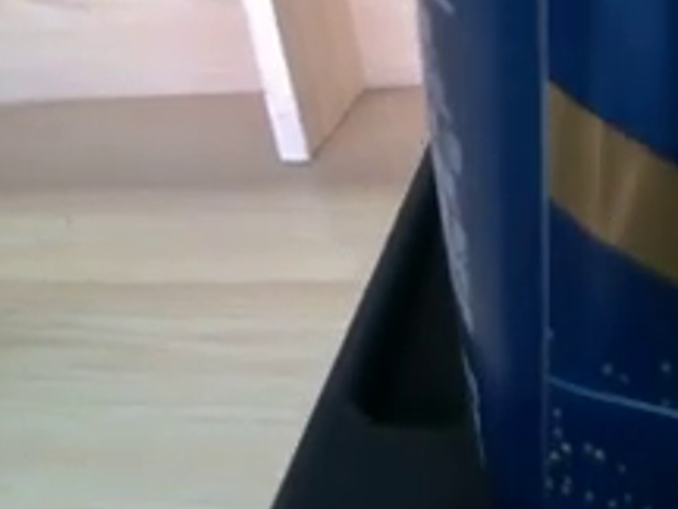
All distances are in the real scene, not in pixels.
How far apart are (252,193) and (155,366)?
140mm

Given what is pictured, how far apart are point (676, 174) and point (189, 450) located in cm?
35.8

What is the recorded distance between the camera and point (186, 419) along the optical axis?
41.2 cm

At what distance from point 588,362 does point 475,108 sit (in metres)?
0.016

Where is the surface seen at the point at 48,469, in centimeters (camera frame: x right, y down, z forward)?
(-10.1, 7.6, 40.8)

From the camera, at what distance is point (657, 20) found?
0.048m

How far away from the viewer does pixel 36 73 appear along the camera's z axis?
0.741 meters

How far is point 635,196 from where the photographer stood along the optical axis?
53mm

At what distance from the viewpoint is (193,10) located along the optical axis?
2.172 ft

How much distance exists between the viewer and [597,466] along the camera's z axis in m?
0.062

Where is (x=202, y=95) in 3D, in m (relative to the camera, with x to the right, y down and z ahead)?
(-0.086, -0.104, 0.693)

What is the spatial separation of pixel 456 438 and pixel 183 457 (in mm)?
325

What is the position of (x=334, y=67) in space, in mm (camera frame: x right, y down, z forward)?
(-1, -107, 595)

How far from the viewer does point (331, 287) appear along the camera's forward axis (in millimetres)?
464

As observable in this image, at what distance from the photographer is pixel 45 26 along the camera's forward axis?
714 mm

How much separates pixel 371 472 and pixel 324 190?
469 mm

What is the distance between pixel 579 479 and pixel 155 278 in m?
0.456

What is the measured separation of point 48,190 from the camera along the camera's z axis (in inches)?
24.43
